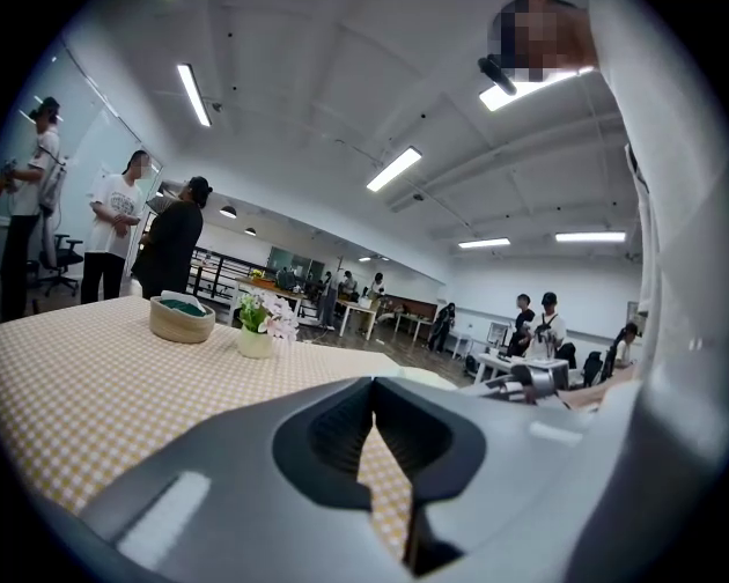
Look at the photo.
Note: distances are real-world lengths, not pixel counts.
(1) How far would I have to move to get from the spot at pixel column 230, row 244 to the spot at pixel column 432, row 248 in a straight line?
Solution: 20.2 feet.
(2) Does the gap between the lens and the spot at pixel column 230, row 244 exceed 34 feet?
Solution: No.
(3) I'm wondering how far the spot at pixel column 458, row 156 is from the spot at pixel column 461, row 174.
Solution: 1.1 feet.
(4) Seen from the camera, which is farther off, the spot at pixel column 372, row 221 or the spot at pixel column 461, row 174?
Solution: The spot at pixel column 372, row 221.
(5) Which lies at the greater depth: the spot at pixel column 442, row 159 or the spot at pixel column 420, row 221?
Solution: The spot at pixel column 420, row 221.
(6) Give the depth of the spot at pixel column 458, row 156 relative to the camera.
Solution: 7.2 feet.
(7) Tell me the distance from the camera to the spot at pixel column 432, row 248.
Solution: 16.2 feet.
